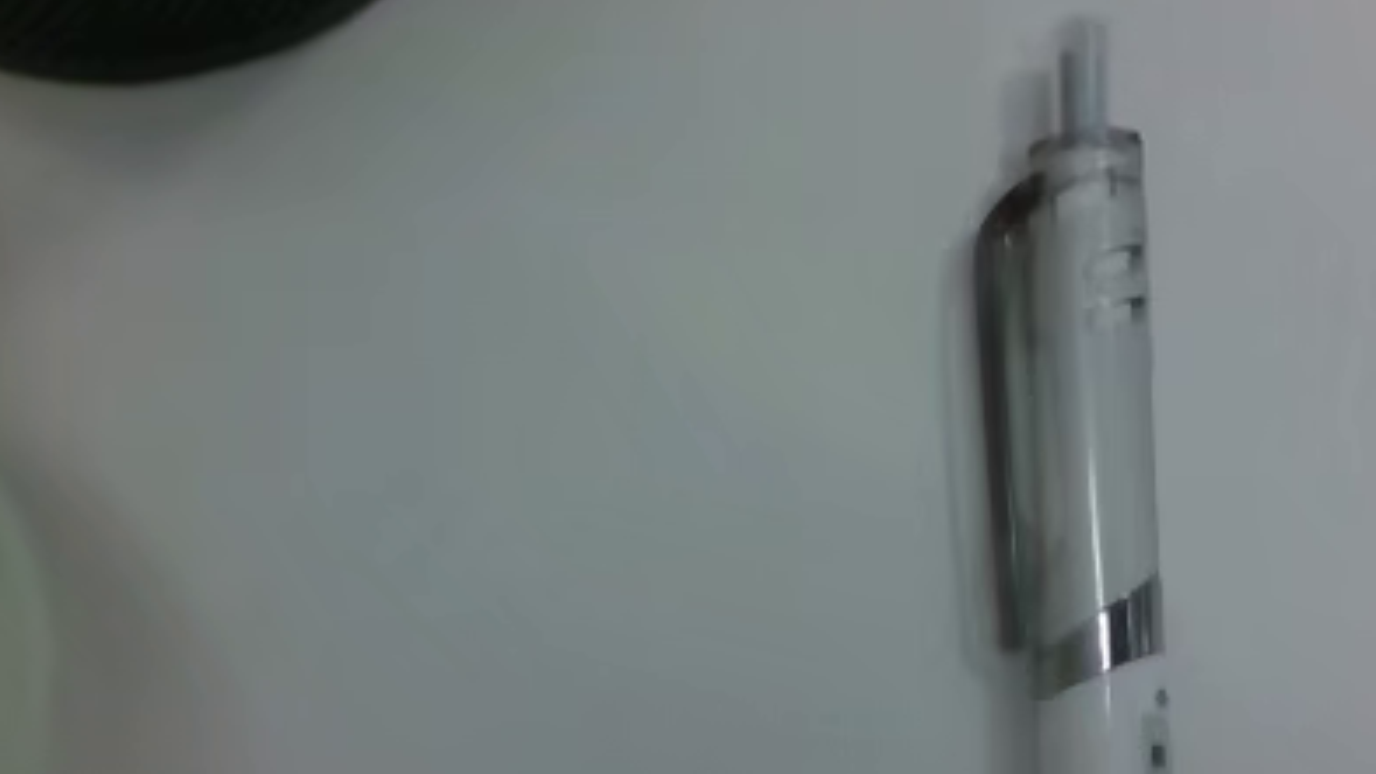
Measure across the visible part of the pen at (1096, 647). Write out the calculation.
Physical span ~ 1.3 cm
Edge pixels: (1023, 651), (1159, 644)
Span in the image = sqrt((1159 - 1023)**2 + (651 - 644)**2) = 136 px
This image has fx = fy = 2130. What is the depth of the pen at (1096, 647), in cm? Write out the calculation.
Distance from the camera = focal length * physical span / span in the image = 2130 * 1.3 / 136 = 20.4 cm
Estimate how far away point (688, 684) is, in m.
0.208
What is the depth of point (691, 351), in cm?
21.4
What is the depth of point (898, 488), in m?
0.211
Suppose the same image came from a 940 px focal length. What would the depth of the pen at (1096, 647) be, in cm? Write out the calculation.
Distance from the camera = focal length * physical span / span in the image = 940 * 1.3 / 136 = 9.0 cm
